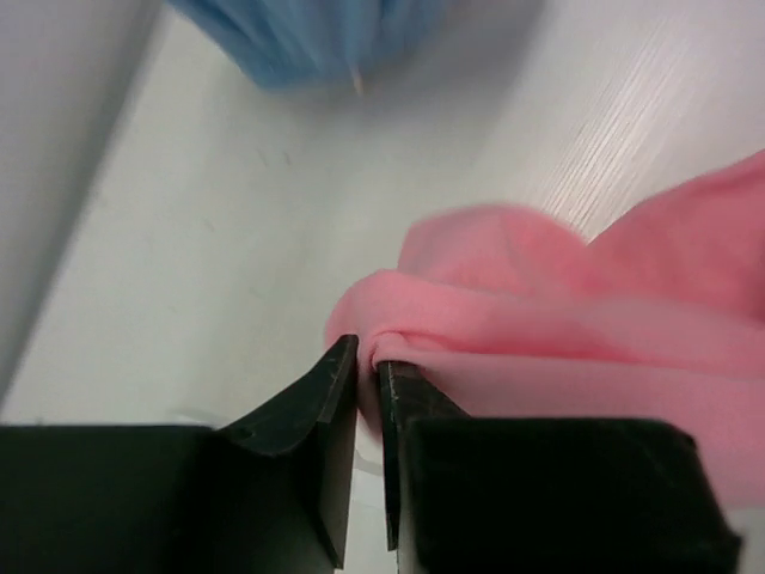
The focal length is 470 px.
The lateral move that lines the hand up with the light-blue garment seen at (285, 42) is 2.5 inches left.
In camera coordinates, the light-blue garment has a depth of 12.4 inches.
